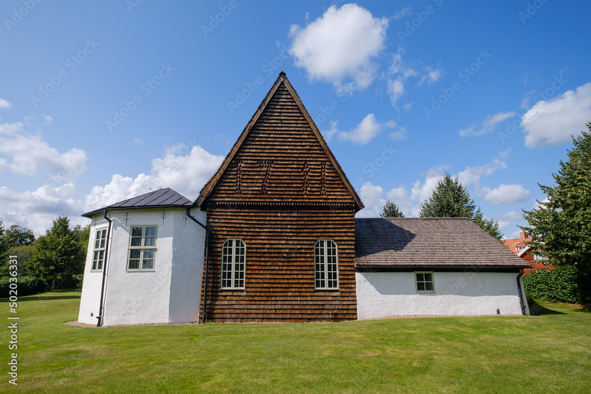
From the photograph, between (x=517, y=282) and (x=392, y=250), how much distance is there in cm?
561

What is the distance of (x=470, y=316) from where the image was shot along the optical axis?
13.1m

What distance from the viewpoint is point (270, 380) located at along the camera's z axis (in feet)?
19.9

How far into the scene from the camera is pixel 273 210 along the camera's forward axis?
13.6 meters

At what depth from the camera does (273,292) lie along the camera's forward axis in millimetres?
12891

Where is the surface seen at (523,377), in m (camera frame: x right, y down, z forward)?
(4.71, 3.73, 6.35)

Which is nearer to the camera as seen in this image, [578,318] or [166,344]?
[166,344]

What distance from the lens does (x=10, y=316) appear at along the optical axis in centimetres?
1619

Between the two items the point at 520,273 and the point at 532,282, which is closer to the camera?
the point at 520,273

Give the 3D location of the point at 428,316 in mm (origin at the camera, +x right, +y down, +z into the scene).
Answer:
(5698, 5127, 13188)

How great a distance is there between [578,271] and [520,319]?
34.6 feet

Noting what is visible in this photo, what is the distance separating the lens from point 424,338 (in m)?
9.10

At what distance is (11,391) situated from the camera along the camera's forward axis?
5730 mm

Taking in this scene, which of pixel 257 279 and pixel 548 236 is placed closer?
pixel 257 279

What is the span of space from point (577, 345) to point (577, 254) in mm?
8283

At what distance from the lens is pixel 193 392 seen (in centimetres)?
558

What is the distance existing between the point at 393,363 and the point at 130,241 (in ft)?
37.1

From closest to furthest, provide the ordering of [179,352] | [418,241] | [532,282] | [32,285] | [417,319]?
[179,352] → [417,319] → [418,241] → [532,282] → [32,285]

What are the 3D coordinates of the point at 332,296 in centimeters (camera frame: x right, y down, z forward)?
(157, 422, 1304)

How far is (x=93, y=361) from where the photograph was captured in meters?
7.35

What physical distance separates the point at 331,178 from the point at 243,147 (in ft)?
14.1

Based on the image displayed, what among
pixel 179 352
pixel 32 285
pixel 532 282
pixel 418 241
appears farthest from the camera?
pixel 32 285

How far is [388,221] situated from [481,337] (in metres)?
8.62
